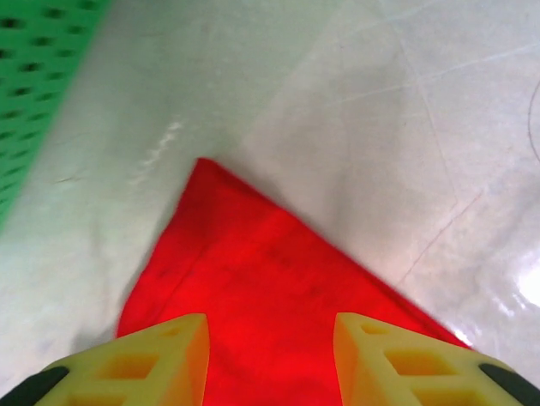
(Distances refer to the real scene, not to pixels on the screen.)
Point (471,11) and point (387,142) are 0.038 m apart.
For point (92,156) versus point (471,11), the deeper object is point (92,156).
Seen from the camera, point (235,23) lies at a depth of 0.101 m.
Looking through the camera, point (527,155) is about 0.093 m away.
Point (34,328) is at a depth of 0.155 m.
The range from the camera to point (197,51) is 0.105 m.
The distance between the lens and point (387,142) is 0.100 m.
